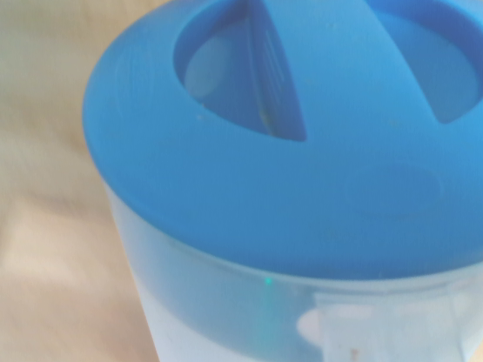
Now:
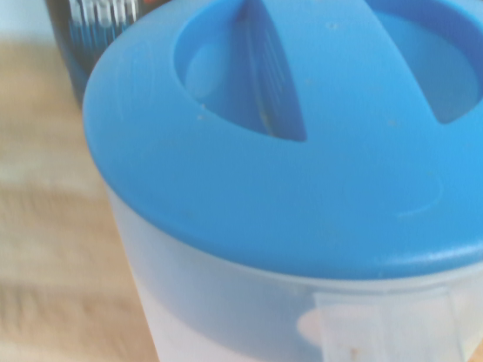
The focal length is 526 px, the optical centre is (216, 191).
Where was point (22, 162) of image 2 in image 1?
out of view
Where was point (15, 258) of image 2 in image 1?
out of view
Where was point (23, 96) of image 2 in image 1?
out of view
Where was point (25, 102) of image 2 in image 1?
out of view
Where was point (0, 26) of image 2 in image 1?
out of view
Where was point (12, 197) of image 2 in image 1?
out of view
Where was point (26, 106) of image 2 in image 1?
out of view
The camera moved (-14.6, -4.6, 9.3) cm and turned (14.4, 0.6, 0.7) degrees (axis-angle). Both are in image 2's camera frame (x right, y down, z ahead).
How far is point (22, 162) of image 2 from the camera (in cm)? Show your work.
Match in image 1: out of view, so can't triangulate
Depth ≈ 49.7 cm
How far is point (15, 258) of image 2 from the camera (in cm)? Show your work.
Match in image 1: out of view, so can't triangulate
Depth ≈ 42.5 cm
